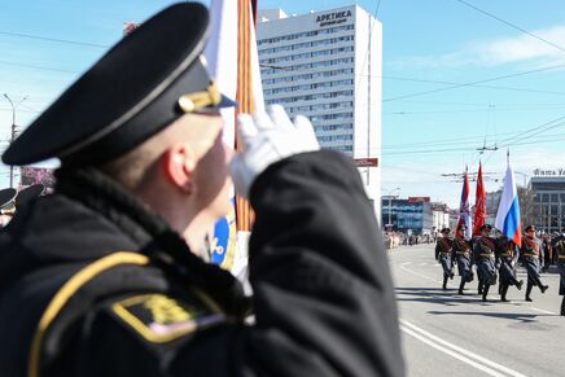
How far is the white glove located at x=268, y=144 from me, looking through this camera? The white glove located at x=268, y=144 sits 45.1in from the camera.
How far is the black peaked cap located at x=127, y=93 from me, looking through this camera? The black peaked cap located at x=127, y=93 sits 44.6in from the camera.
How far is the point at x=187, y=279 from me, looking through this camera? The point at x=187, y=279 sits 44.9in from the camera.
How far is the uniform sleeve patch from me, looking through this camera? The uniform sleeve patch sits 43.8in from the camera.
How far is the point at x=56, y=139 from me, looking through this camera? The point at x=56, y=139 sits 44.6in from the camera.
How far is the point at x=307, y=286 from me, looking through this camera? The point at x=307, y=286 sits 43.4in from the camera.
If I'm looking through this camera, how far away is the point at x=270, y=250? The z-distance from the camera to the point at x=270, y=250 is 43.8in.
